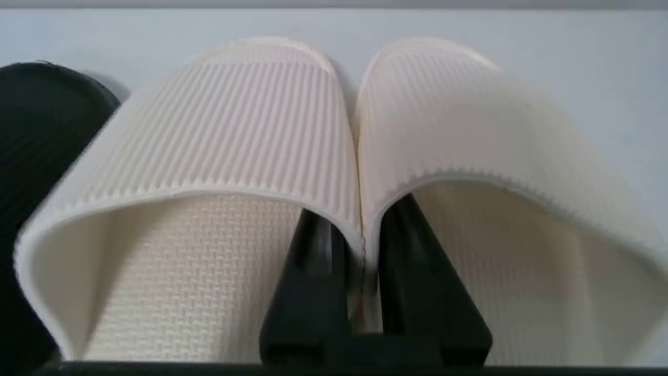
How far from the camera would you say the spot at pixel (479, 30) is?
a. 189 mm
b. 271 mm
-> b
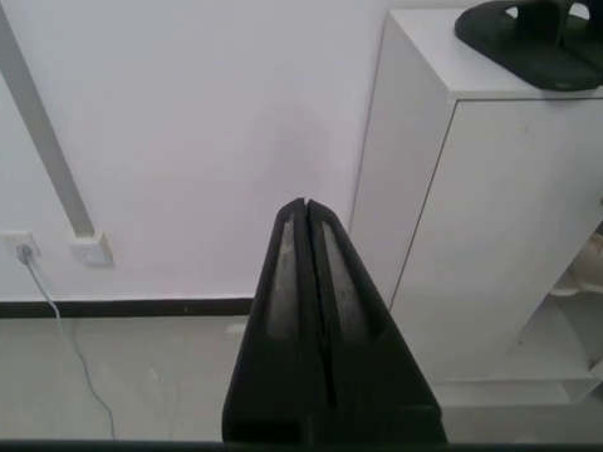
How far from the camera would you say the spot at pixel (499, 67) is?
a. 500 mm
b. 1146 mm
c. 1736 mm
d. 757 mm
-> a
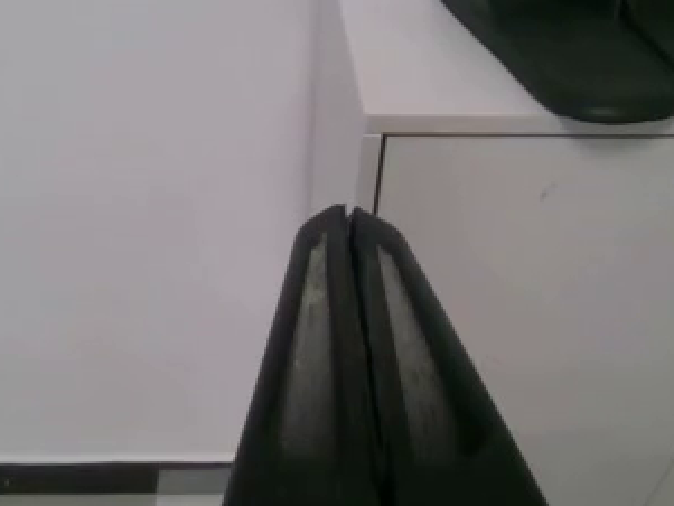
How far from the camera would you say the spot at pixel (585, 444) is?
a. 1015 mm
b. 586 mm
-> b
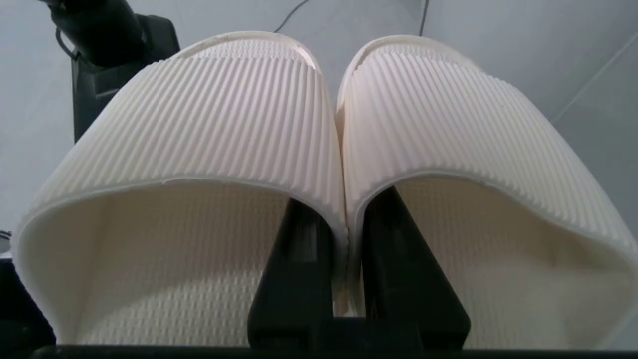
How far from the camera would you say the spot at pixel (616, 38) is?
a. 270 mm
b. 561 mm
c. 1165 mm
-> a
